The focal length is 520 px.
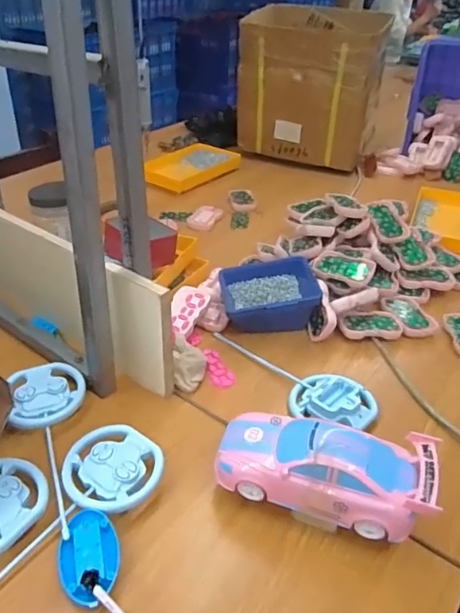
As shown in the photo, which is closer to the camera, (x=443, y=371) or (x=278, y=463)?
(x=278, y=463)

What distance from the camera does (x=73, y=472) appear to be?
0.546 metres

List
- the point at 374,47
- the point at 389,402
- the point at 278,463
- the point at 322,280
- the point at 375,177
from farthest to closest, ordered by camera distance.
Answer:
the point at 375,177, the point at 374,47, the point at 322,280, the point at 389,402, the point at 278,463

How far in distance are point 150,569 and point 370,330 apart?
43.7 cm

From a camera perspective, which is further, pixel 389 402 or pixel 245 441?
pixel 389 402

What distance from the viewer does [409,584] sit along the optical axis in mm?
499

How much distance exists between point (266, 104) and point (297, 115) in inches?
3.17

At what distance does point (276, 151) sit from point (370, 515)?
3.308ft

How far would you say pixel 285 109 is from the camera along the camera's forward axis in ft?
4.090

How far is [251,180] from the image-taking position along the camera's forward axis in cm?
122.6

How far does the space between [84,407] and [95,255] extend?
20.2 centimetres

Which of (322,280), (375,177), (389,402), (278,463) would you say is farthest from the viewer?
(375,177)

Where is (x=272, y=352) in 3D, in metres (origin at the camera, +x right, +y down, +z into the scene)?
(0.060, 0.063, 0.747)

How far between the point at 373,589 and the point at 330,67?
3.345 feet

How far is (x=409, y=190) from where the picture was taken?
1242 mm

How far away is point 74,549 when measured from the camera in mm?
484

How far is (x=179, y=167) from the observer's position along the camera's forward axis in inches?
48.60

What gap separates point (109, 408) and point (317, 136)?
2.922 feet

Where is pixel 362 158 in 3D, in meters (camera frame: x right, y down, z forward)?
(0.330, -0.370, 1.306)

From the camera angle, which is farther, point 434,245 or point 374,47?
point 374,47

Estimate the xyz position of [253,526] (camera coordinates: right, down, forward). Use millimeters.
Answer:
(22, 220, 542)

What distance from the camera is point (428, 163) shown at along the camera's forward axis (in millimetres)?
1261

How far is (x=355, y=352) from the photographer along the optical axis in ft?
2.469
